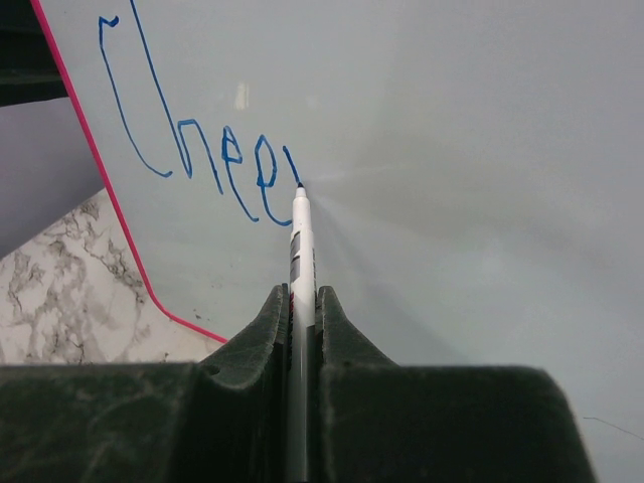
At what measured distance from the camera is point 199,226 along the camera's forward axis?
257 mm

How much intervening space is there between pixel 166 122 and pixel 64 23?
0.069 meters

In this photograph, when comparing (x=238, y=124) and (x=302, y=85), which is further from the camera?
(x=238, y=124)

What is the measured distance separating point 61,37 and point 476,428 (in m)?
0.268

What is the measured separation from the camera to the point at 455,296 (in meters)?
0.210

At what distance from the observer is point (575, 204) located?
163mm

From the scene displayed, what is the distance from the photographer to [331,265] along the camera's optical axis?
22.5cm

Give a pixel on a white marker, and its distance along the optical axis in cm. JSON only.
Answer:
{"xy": [300, 226], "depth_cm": 17.5}

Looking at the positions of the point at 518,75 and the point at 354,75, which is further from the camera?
the point at 354,75

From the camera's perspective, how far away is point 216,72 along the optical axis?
7.64 inches

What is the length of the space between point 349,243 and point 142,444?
187 mm

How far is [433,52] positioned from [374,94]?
1.13 inches

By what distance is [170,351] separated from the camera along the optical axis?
34.4 centimetres

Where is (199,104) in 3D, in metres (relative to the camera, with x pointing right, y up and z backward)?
(-0.066, 0.074, -0.207)

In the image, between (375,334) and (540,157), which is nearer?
(540,157)

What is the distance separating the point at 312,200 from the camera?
209mm

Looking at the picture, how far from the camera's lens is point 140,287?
38.8 cm

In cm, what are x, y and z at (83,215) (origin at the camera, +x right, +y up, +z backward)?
(-28.4, 3.4, -45.9)
